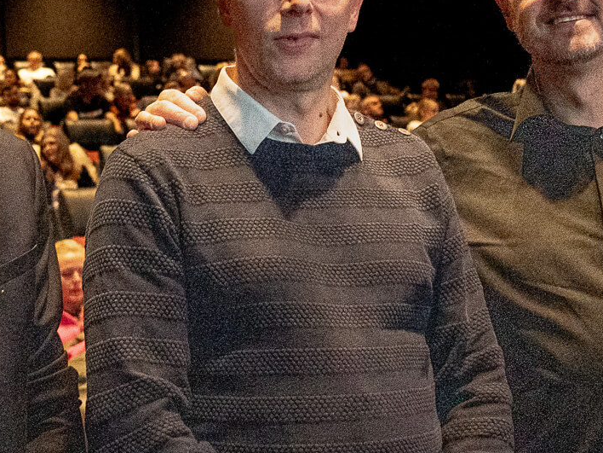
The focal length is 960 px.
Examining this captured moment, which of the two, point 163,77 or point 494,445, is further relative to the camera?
point 163,77

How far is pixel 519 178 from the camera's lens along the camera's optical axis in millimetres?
1598

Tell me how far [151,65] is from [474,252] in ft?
39.1

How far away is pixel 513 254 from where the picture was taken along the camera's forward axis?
1535 millimetres

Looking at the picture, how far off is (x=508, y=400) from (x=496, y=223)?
12.5 inches

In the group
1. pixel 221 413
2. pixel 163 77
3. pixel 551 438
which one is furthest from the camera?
pixel 163 77

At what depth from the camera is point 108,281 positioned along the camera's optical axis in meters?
1.17

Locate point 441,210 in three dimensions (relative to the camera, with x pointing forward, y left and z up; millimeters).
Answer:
(1398, -198, 25)

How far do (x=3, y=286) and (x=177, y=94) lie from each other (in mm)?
376

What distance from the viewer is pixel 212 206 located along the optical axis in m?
1.23

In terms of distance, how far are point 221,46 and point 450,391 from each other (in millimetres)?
15367

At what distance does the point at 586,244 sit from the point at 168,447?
2.47 ft

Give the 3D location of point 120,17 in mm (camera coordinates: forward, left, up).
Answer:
(15936, 3082, 3546)

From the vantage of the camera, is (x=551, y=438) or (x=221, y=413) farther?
(x=551, y=438)

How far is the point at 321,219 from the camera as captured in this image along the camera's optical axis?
1.27m

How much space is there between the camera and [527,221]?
1.55 m

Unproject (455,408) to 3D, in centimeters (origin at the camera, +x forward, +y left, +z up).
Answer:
(133, -20, -24)

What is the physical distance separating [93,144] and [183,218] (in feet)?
23.6

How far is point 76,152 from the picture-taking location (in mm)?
7222

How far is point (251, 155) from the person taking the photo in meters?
1.30

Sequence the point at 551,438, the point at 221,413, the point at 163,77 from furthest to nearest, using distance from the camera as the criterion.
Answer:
the point at 163,77 → the point at 551,438 → the point at 221,413

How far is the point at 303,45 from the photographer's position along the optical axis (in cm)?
129
